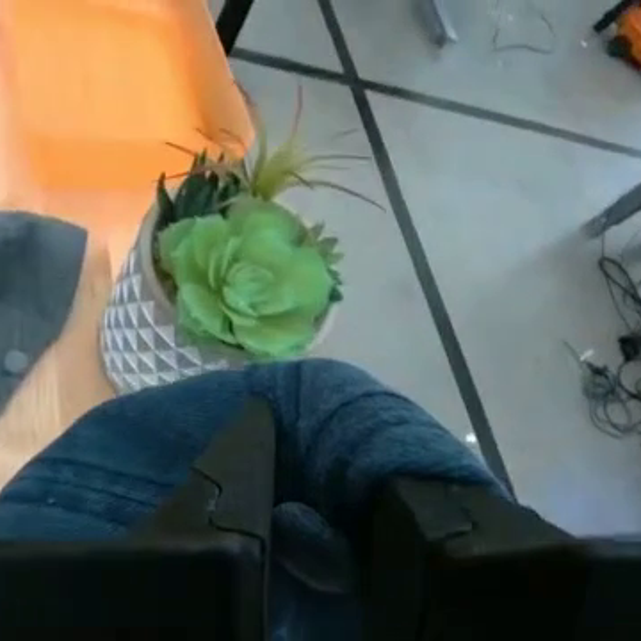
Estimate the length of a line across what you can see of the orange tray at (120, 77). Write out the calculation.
Real span ≈ 19.9 cm
Edge pixels: (9, 93), (239, 93)
Apparent span = 239 - 9 = 230 px
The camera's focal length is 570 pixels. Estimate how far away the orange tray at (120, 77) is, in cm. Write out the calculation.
Depth = focal length × real span / apparent span = 570 × 19.9 / 230 = 49.3 cm
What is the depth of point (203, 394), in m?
0.112
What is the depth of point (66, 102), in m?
0.505
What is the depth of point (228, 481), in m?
0.071
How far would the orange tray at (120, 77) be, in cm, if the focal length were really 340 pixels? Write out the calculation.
Depth = focal length × real span / apparent span = 340 × 19.9 / 230 = 29.4 cm
